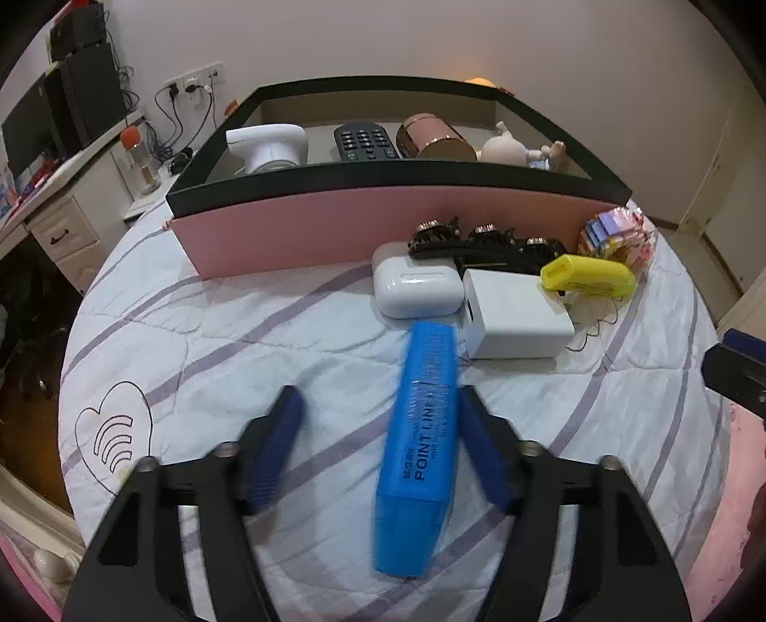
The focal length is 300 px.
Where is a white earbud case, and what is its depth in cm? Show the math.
Pixel: (416, 284)
Edges: (373, 283), (459, 277)
Apparent size = √((459 - 373)² + (283 - 277)²) = 86 px
Real size ≈ 4.0 cm
Distance = focal length × real size / apparent size = 300 × 4.0 / 86 = 14.0 cm
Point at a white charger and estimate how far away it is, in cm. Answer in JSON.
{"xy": [515, 314], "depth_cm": 11.8}
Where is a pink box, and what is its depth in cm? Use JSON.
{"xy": [363, 224], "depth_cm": 14.0}
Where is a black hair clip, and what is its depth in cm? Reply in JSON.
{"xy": [484, 244], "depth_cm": 13.4}
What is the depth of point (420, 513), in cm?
8.0
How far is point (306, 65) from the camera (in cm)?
73.7
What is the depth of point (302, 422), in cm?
10.8
